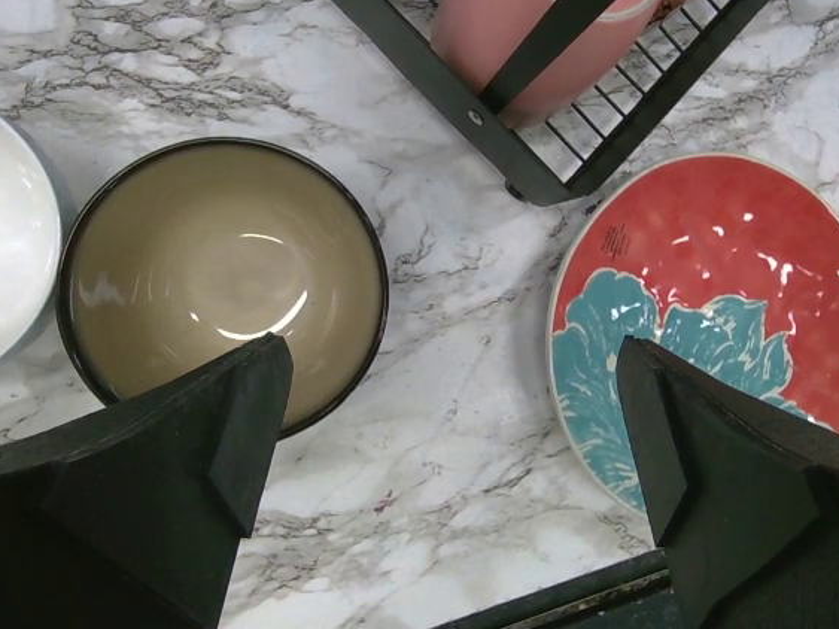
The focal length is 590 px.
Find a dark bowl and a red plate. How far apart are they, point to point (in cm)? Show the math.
Dark bowl: at (206, 263), depth ≈ 27.1 cm
Red plate: at (729, 272), depth ≈ 35.1 cm
Offset across the image ≈ 27.8 cm
Depth offset = 35.1 - 27.1 = 8.0 cm
Straight-line distance = √(offset across the image² + depth offset²) = √(27.8² + 8.0²) = 28.9 cm
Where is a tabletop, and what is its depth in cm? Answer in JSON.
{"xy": [146, 49], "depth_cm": 28.1}
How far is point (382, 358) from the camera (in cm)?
31.2
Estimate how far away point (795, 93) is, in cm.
37.4
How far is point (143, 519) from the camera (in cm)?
8.7
